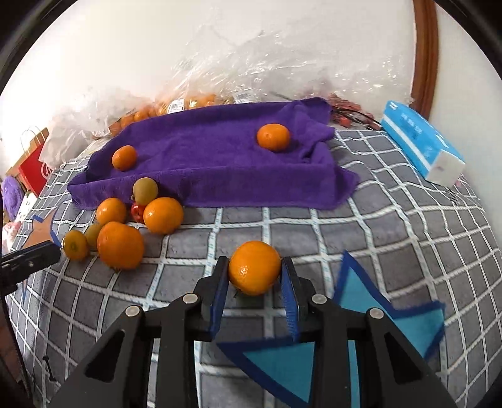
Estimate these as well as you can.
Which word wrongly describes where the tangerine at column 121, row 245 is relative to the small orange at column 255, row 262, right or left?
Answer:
Right.
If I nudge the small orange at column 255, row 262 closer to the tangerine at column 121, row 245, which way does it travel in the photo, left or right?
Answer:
Left.
